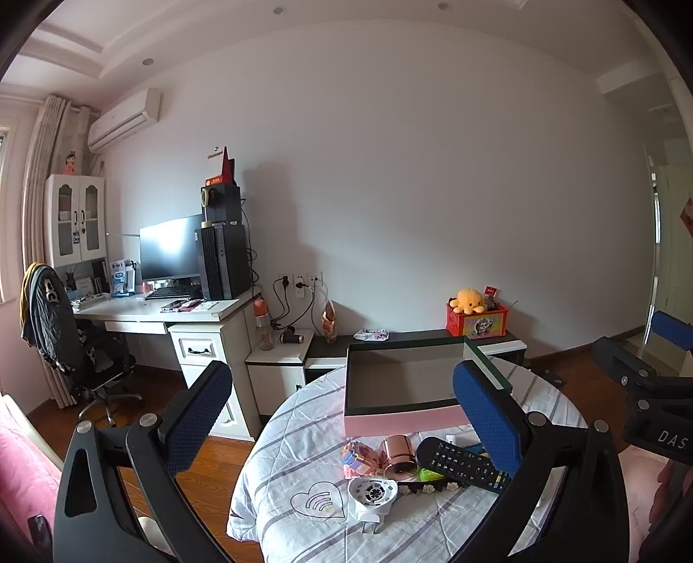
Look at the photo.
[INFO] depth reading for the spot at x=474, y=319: 4.2 ft
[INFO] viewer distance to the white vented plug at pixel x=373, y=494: 0.8 ft
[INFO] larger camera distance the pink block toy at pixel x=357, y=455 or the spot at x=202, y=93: The spot at x=202, y=93
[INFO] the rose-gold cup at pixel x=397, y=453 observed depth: 0.9 ft
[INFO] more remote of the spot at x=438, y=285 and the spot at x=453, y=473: The spot at x=438, y=285
